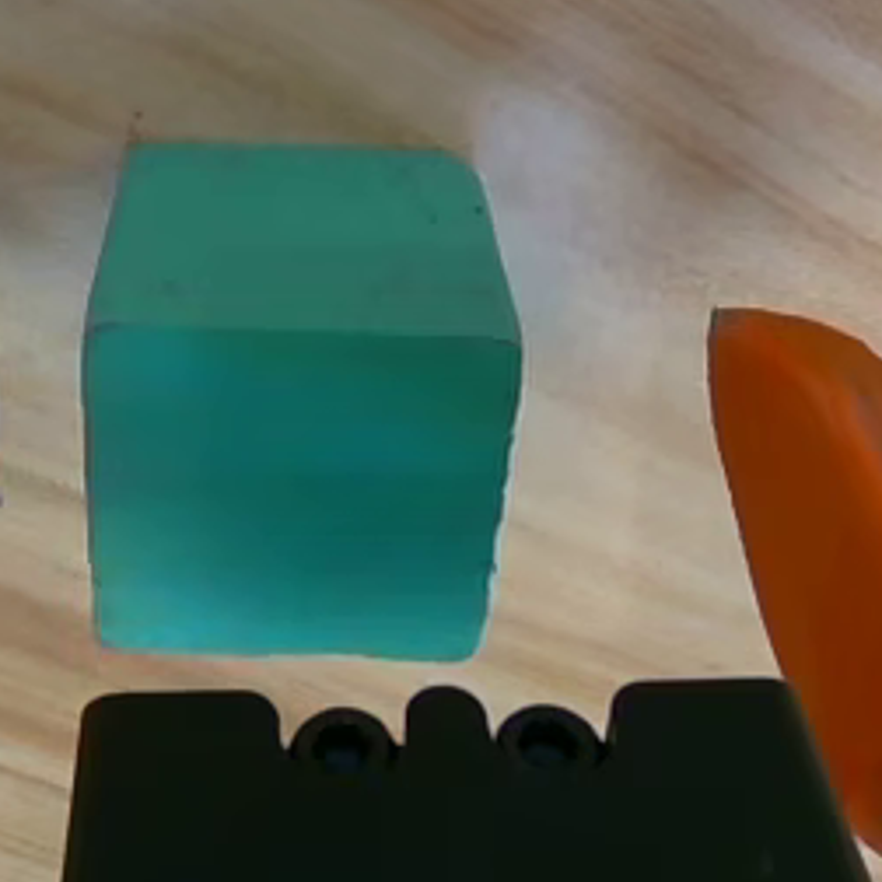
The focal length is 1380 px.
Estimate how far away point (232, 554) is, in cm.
13.6
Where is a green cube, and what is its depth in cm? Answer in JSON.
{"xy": [306, 320], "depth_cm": 12.6}
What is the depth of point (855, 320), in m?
0.17
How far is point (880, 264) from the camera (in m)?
0.17
